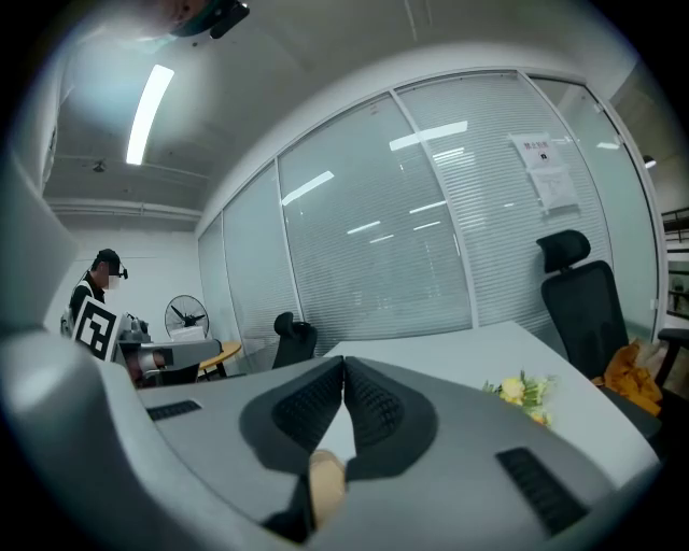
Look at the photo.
Compared with pixel (425, 305), is pixel (252, 150) closer to the camera?
no
Is the distance from the camera to pixel (243, 171) greater than the distance to pixel (469, 212)?
yes
How far does pixel (402, 250) sit from pixel (243, 171), in inches?
75.1 inches
Is pixel (440, 313) less than 20 inches out from the lens?
no
